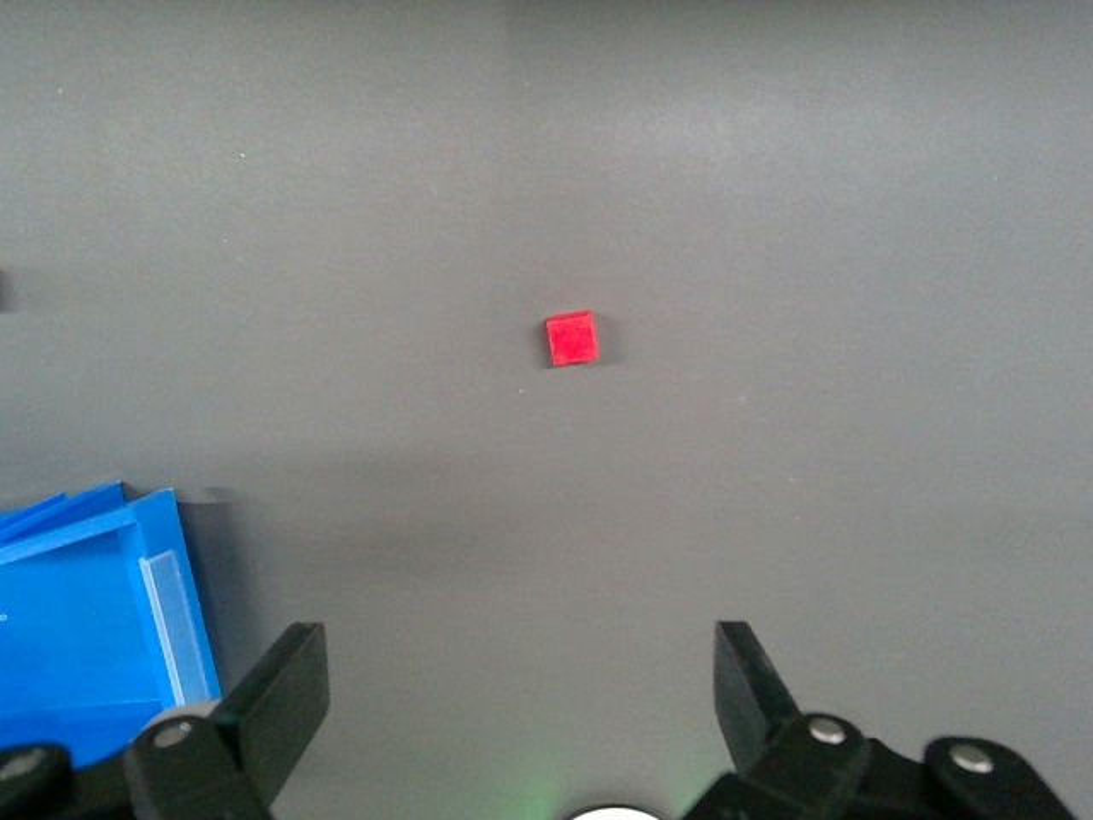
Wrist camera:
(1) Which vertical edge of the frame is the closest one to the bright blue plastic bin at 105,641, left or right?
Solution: Left
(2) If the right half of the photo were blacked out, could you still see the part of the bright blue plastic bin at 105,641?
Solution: Yes
